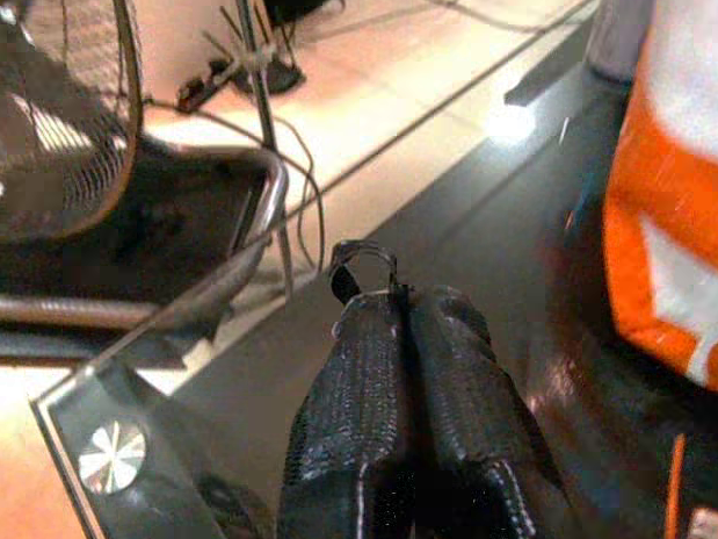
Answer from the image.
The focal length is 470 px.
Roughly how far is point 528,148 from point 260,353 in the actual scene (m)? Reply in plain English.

The distance separating point 528,148 and point 260,353 is roughly 0.193 m.

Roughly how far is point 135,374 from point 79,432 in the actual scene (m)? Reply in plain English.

The distance separating point 135,374 and point 79,432 is roughly 0.033 m.

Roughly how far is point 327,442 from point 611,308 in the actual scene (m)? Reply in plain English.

The distance separating point 327,442 and point 611,308 is roughly 0.189 m.

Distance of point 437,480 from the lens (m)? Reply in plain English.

The image puts point 437,480 at a depth of 0.059 m.

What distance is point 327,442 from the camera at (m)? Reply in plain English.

The range from the camera to point 327,442 is 0.059 m.

